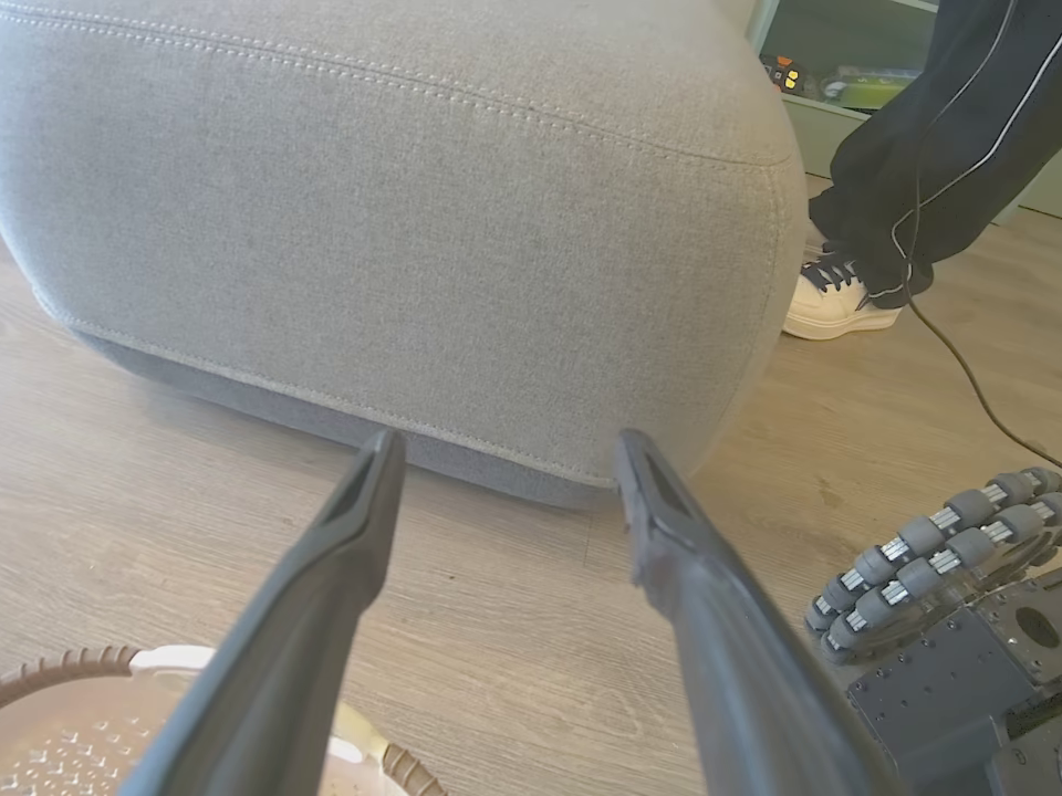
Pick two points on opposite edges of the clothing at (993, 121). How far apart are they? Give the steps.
Physical size ≈ 19.8 cm
Endpoints: (927, 59), (1041, 167)
Apparent size = √((1041 - 927)² + (167 - 59)²) = 157 px
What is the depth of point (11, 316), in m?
0.57
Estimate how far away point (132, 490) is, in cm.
44.8
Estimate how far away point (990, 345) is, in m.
0.95
